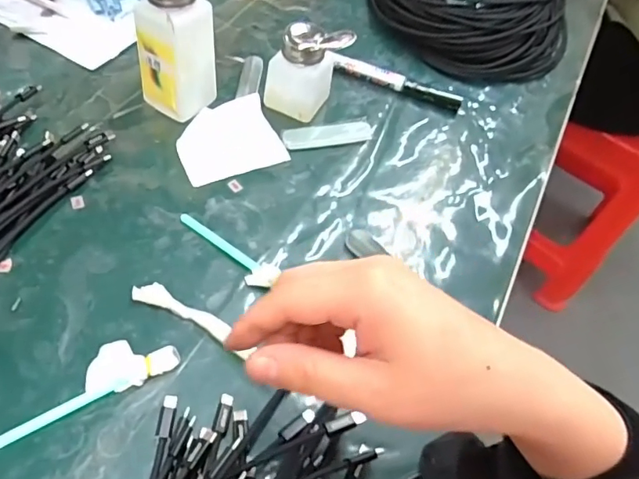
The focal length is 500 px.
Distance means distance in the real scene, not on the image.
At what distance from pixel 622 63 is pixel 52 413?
1170mm

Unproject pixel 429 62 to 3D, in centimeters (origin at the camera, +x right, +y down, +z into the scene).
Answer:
(12.5, -20.3, 57.9)

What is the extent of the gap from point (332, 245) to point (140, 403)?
0.616ft

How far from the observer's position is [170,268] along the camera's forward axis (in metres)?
0.371

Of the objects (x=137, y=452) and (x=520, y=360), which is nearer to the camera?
(x=520, y=360)

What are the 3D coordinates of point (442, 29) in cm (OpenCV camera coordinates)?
(13.6, -23.5, 56.6)

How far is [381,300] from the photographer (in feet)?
0.626

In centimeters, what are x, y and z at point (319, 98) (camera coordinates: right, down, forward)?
(-0.1, -13.6, 48.1)

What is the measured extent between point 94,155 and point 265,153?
0.149 meters

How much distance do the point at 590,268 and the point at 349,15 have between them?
0.931m

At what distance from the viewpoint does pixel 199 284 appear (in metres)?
0.366

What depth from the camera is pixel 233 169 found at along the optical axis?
43.6cm

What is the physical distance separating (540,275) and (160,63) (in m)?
1.173

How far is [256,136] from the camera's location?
461mm

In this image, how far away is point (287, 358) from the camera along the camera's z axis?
7.75 inches

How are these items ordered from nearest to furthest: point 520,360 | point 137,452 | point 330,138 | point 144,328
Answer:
point 520,360 → point 137,452 → point 144,328 → point 330,138

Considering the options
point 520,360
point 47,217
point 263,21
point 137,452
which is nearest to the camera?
point 520,360

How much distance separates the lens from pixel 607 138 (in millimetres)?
1103

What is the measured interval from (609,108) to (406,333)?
1.134 meters

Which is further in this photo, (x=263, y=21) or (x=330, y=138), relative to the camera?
(x=263, y=21)

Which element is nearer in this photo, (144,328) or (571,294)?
(144,328)

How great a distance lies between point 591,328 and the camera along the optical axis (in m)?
1.326

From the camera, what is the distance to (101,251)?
0.368m
